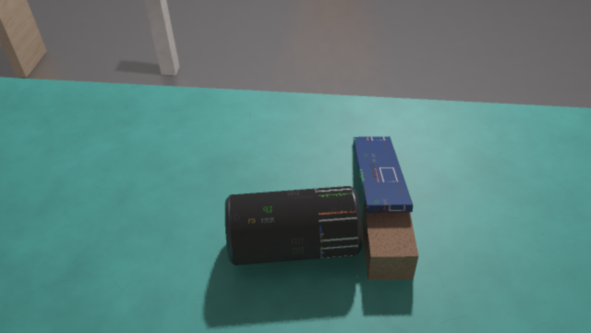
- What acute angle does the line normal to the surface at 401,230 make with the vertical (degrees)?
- roughly 0 degrees
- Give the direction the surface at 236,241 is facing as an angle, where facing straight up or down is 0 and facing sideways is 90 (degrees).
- roughly 59 degrees
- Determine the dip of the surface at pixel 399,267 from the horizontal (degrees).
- roughly 90 degrees
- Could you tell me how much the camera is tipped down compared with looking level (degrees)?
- roughly 45 degrees
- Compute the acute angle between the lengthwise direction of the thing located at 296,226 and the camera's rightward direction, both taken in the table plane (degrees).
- roughly 5 degrees
